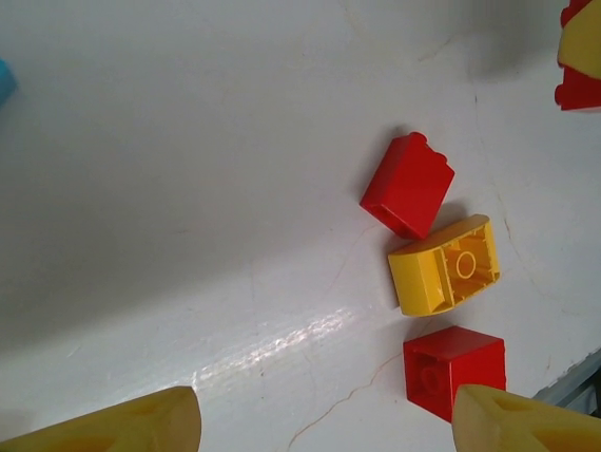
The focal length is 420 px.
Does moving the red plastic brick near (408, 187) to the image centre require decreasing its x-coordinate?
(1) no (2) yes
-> 2
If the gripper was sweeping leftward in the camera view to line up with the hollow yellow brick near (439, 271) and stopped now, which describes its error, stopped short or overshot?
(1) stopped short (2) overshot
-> 2
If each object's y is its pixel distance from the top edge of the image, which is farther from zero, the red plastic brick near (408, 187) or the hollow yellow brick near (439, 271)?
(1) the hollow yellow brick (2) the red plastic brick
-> 1
